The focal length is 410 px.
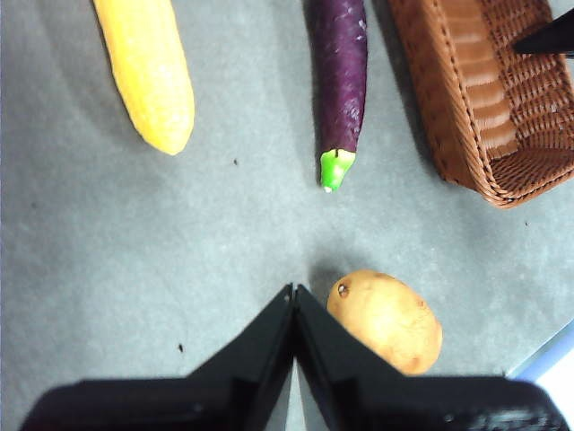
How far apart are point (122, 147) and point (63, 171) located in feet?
0.111

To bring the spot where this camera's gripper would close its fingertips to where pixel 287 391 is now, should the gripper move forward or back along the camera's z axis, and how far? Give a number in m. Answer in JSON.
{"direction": "back", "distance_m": 0.020}

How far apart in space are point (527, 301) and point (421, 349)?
0.231 meters

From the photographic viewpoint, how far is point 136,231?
0.236 metres

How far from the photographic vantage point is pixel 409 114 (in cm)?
37.2

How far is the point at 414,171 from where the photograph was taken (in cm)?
36.6

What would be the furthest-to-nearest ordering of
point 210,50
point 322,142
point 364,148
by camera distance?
point 364,148, point 322,142, point 210,50

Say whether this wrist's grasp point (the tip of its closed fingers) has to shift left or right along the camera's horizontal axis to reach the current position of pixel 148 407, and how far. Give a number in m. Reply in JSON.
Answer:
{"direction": "left", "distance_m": 0.019}

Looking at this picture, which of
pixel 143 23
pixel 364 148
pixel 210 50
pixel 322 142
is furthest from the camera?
pixel 364 148

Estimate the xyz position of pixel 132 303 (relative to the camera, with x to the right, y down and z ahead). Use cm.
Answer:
(-9.1, 4.9, 22.9)

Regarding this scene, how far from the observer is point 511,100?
0.448 metres

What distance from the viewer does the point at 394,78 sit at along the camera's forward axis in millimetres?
368

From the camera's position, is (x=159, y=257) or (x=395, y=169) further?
(x=395, y=169)

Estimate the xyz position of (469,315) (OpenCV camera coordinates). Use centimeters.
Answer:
(16.3, 9.2, 37.9)

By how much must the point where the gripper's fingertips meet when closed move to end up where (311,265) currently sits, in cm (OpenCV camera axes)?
(1.3, 0.9, 16.3)

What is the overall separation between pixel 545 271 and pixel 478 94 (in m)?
0.209

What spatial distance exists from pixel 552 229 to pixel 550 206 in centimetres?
2.6

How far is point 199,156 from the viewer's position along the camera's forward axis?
0.857 feet

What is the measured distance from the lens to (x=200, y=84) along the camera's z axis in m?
0.268

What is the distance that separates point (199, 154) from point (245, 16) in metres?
0.111

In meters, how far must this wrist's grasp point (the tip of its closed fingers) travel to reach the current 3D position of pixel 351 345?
0.044

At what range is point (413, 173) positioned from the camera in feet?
1.197

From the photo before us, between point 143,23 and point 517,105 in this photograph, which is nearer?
point 143,23

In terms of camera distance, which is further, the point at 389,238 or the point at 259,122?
the point at 389,238

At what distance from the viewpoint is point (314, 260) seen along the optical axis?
29.7cm

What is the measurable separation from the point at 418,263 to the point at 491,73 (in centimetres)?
23.8

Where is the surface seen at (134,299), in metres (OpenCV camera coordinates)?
(-0.090, 0.047, 0.230)
